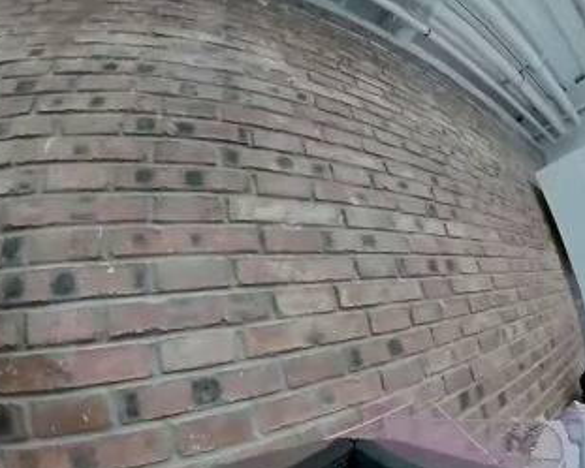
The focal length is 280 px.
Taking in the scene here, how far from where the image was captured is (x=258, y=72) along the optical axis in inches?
28.54

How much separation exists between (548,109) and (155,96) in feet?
8.08

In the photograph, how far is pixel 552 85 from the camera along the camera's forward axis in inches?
54.75

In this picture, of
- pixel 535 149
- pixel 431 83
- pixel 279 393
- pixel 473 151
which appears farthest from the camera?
pixel 535 149

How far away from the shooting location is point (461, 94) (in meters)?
1.44

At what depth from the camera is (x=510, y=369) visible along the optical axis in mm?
615

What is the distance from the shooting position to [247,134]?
61.1cm

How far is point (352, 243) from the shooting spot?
586mm

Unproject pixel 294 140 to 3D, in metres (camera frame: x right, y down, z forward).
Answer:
(0.000, -0.214, 0.658)

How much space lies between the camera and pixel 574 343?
89.6 cm

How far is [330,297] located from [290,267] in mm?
90

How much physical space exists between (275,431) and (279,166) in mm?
492

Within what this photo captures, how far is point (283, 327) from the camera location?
0.45m

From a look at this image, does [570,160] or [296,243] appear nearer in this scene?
[296,243]

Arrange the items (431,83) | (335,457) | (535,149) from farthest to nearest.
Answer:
(535,149) > (431,83) > (335,457)

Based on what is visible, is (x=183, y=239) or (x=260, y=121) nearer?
(x=183, y=239)

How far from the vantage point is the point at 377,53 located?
1115mm

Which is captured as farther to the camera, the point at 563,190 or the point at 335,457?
the point at 563,190

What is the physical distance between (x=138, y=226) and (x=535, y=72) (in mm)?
2202

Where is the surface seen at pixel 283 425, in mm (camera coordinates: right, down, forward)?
(-26, 284, 369)

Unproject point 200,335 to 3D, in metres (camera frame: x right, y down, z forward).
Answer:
(-0.138, 0.141, 0.397)

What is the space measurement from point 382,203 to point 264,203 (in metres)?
0.30

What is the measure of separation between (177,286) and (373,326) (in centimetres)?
35.3
